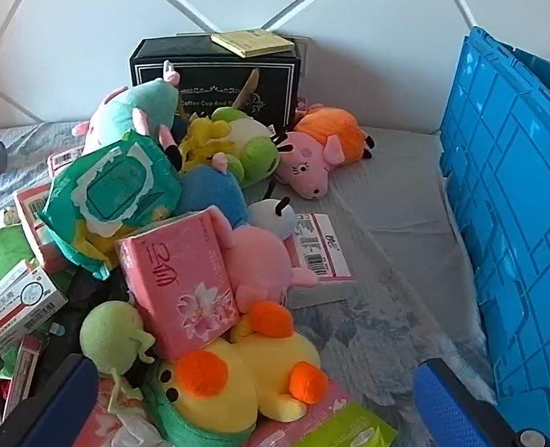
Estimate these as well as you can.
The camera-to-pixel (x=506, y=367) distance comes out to thirteen inches.
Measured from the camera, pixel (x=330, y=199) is twenty-four inches away.
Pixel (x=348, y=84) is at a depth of twenty-nine inches.
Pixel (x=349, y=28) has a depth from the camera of twenty-six inches.
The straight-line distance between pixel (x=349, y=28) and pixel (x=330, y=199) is fourteen inches.
